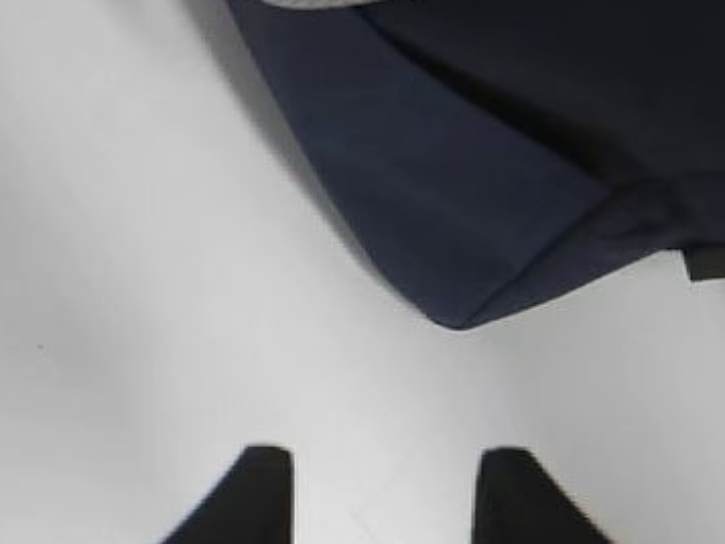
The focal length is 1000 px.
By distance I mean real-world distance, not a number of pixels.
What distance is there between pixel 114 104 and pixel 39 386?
0.10 m

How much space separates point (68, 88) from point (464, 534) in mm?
203

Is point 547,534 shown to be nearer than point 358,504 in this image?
Yes

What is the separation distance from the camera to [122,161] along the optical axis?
1.124 feet

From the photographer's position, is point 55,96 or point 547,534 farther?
point 55,96

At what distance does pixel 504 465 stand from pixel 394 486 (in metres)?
0.23

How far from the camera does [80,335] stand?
0.33 metres

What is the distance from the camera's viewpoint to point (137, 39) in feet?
1.15

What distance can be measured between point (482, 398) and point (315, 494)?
6.8 cm

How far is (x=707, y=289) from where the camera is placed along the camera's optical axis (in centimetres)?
37.7

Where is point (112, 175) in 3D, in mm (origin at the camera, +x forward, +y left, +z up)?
(341, 84, 32)

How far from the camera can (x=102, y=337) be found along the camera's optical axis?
330mm

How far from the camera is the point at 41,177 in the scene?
33.7cm

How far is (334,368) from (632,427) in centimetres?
11.2

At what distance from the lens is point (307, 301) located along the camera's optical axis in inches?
13.61

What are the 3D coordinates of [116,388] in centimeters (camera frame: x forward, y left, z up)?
(32.8, 8.1, -3.8)

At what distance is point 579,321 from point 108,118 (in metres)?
0.18

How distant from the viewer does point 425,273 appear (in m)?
0.30

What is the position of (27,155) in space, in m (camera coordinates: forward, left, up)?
(0.337, 0.111, 0.039)

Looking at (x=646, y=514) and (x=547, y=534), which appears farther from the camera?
(x=646, y=514)

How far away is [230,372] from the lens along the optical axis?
336mm
